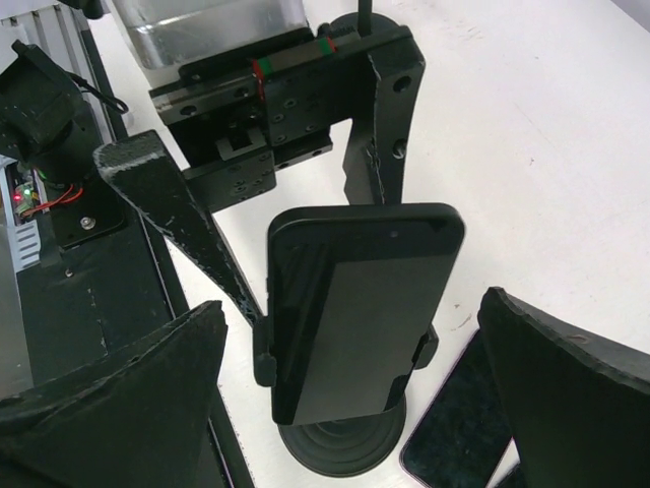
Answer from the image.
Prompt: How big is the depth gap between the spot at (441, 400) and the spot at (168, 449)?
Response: 27.7 cm

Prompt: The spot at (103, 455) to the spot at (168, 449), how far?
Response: 3.2 cm

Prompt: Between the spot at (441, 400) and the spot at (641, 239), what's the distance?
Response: 28.2 cm

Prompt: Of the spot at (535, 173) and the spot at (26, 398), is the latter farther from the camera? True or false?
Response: false

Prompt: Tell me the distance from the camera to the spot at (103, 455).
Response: 6.7 cm

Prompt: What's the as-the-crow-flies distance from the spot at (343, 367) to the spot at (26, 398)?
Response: 14.6 cm

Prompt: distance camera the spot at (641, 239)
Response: 44.1 cm

